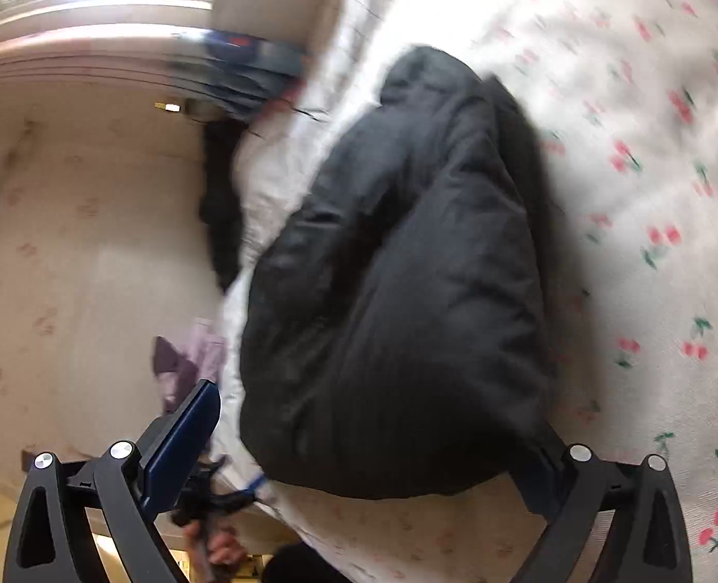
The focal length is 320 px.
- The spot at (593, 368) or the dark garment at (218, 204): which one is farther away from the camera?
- the dark garment at (218, 204)
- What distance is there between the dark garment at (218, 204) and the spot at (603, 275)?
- 106.5 centimetres
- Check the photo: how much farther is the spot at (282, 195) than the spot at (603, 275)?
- 72.2 centimetres
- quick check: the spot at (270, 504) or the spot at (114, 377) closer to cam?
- the spot at (270, 504)
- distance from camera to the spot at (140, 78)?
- 74.8 centimetres
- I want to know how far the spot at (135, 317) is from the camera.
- 99.6 centimetres
